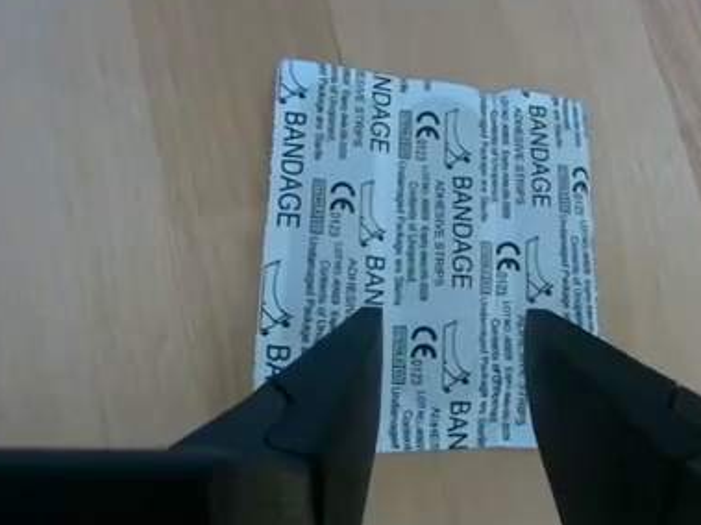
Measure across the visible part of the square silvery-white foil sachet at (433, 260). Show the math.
Actual size ~ 9.1 cm
Endpoints: (418, 451), (447, 84)
Apparent size = sqrt((447 - 418)**2 + (451 - 84)**2) = 368 px
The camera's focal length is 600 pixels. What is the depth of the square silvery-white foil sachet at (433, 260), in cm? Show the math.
Distance = focal length * actual size / apparent size = 600 * 9.1 / 368 = 14.8 cm
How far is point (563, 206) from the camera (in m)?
0.158
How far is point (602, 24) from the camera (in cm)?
17.5
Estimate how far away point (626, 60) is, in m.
0.175
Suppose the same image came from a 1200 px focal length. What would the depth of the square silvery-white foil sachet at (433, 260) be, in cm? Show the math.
Distance = focal length * actual size / apparent size = 1200 * 9.1 / 368 = 29.7 cm
